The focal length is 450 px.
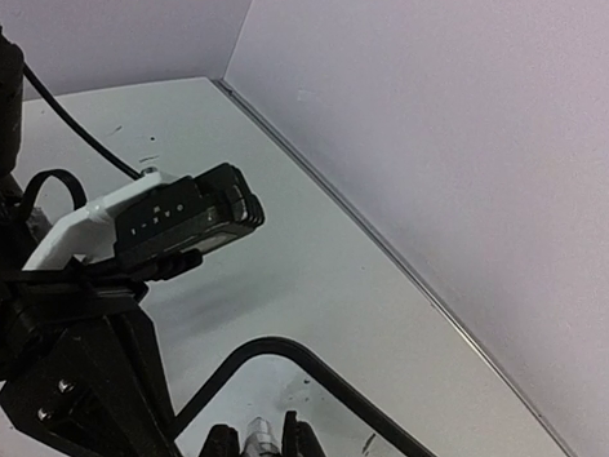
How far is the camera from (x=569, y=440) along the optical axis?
1.483ft

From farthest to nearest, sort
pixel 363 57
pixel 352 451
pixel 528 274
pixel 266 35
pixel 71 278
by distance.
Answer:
pixel 266 35
pixel 363 57
pixel 528 274
pixel 71 278
pixel 352 451

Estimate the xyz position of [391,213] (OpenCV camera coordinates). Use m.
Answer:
(0.112, -0.019, 0.566)

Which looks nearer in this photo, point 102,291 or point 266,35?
point 102,291

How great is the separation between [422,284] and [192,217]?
45.6 centimetres

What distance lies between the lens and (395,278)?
0.509 metres

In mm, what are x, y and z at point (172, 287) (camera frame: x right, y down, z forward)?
(-115, 52, 375)

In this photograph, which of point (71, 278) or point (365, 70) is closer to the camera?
point (71, 278)

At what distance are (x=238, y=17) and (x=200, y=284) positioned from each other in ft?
1.481

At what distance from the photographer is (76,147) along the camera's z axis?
0.439 metres

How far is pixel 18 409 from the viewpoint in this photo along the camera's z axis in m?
0.148

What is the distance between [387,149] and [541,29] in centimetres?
23.9

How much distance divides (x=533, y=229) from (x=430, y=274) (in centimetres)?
14.9

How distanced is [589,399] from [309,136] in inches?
20.06

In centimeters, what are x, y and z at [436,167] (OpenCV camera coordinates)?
(15.6, -7.1, 50.5)

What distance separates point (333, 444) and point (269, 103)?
586 millimetres

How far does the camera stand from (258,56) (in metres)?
0.649

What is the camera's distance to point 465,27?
43.0 cm

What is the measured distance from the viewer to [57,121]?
45.3 cm

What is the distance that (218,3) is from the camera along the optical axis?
0.587 meters

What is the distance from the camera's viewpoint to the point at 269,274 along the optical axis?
17.05 inches

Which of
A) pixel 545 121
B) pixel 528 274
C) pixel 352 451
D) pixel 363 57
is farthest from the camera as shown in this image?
pixel 363 57

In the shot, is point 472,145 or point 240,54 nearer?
point 472,145
